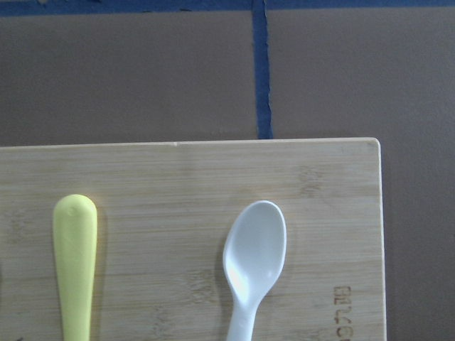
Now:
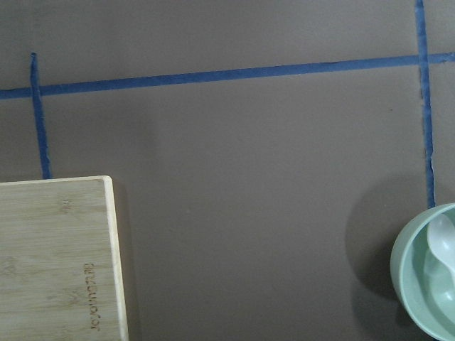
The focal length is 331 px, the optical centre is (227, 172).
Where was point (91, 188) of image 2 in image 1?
[357, 156]
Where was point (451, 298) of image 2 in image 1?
out of view
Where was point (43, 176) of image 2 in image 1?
[259, 136]
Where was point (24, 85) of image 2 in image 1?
out of view
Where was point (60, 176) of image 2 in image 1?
[287, 138]
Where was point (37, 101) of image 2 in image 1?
[259, 19]
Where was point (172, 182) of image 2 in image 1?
out of view
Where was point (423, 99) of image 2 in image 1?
out of view
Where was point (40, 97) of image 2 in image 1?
[266, 12]
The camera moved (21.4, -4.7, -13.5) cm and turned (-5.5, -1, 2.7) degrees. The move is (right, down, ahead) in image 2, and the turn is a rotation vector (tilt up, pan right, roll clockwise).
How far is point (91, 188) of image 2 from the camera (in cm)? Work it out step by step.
Same point in image 1: (357, 156)
Lens distortion: small
With the camera's turn undone = (357, 156) rotated by (5.5, 1, -2.7) degrees = (363, 117)
Disparity in x = 363 - 91 = 272 px
Pixels from centre = 363 - 227 = 136 px
Depth = (focal length · move right - pixels from centre · move ahead) / disparity = (331 · 21.4 - 136 · (-13.5)) / 272 = (7083.4 - (-1836)) / 272 = 8919.4 / 272 = 32.8 cm
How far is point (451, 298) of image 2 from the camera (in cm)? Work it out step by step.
Same point in image 1: out of view, so can't triangulate
Depth by eye ≈ 35.2 cm
